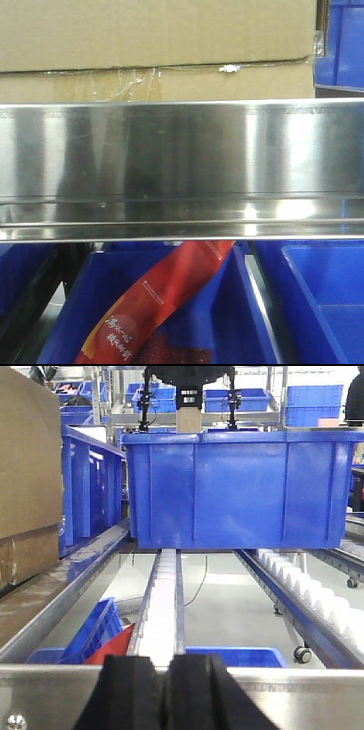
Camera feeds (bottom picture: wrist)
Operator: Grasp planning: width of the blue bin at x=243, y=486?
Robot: 17.6cm
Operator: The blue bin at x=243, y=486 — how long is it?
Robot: 33.0cm
